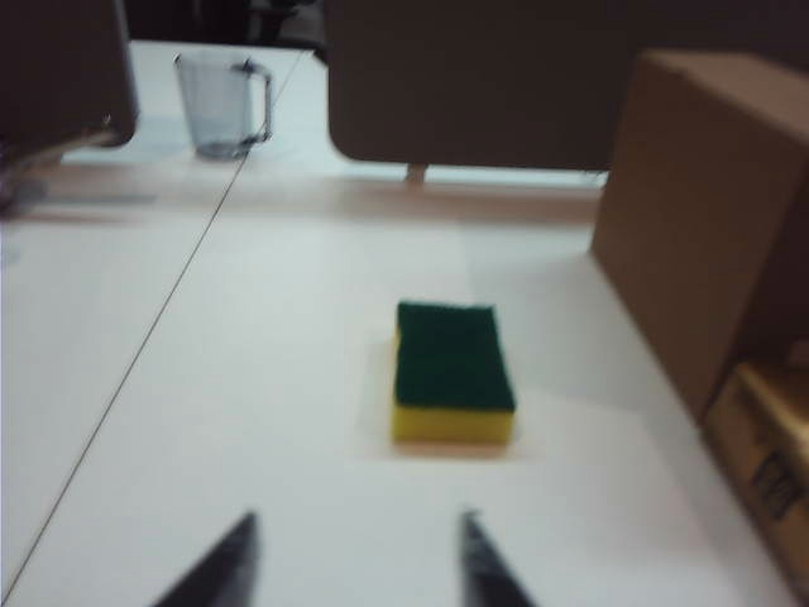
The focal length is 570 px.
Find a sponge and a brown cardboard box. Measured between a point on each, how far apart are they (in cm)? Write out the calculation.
Sponge: at (453, 395), depth ~ 32.8 cm
Brown cardboard box: at (700, 240), depth ~ 36.1 cm
Gap in the image plane ~ 18.2 cm
Depth gap = 36.1 - 32.8 = 3.3 cm
Distance = sqrt(gap in the image plane**2 + depth gap**2) = sqrt(18.2**2 + 3.3**2) = 18.5 cm
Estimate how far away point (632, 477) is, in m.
0.325
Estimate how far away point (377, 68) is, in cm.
59.0
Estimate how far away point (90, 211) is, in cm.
55.5
